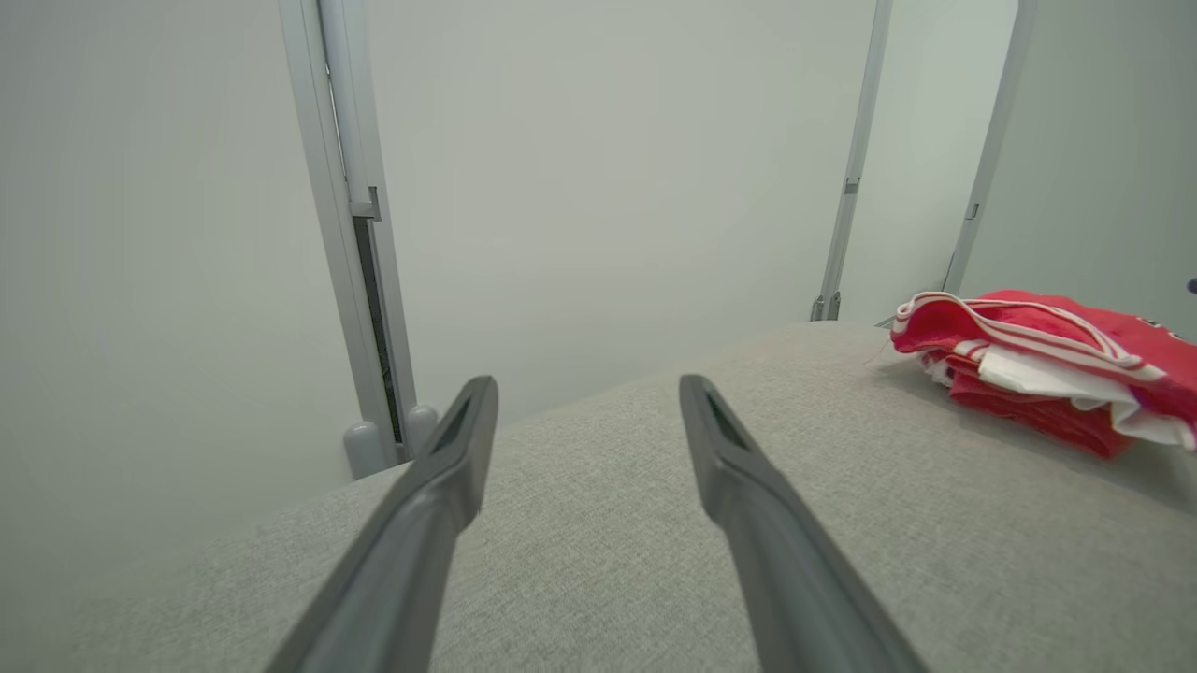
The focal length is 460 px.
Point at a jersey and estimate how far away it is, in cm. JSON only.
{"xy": [1037, 364], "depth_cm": 28.0}
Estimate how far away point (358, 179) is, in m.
0.474
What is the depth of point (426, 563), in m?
0.067
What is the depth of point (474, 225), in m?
0.560
